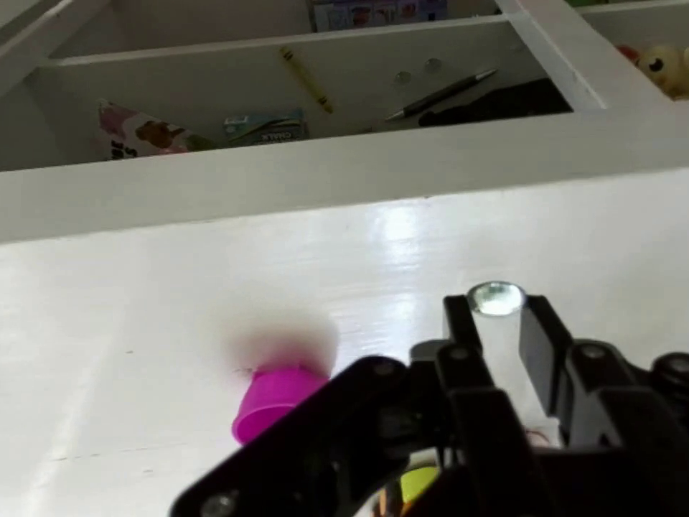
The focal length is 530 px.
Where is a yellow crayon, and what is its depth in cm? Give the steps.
Location: (299, 70)
Endpoints: (282, 47), (331, 113)
Size in the image = sqrt((331 - 282)^2 + (113 - 47)^2) = 82 px
Physical size ≈ 8.6 cm
Depth = focal length * physical size / size in the image = 530 * 8.6 / 82 = 55.6 cm
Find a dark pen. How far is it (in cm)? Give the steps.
Location: (471, 81)
Endpoints: (389, 121), (493, 69)
Size in the image = sqrt((493 - 389)^2 + (121 - 69)^2) = 116 px
Physical size ≈ 13.2 cm
Depth = focal length * physical size / size in the image = 530 * 13.2 / 116 = 60.3 cm
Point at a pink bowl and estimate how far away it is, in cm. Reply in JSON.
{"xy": [280, 388], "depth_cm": 28.9}
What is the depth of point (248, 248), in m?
0.245
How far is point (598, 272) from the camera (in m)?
0.283
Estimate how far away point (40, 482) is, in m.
0.371
